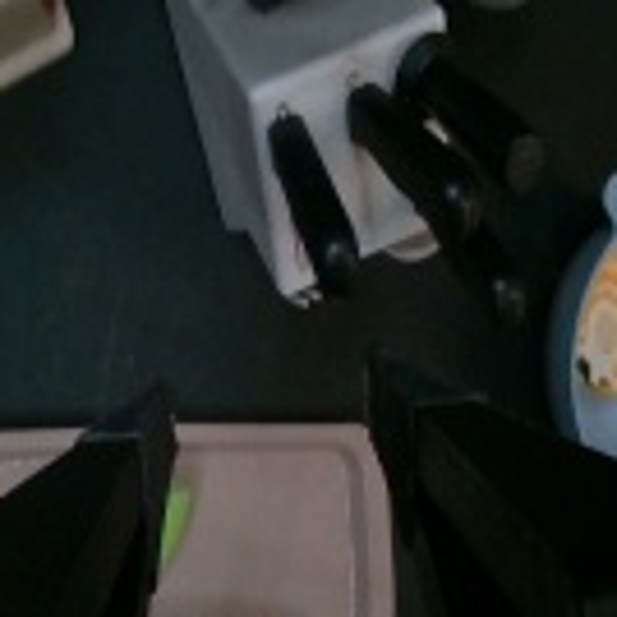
camera-to-point at (587, 338) distance (centimetres):
38
pink cutting board (x, y):
(223, 568)
depth difference (the point at (573, 154) farther than the point at (80, 223)) (centimetres):
5
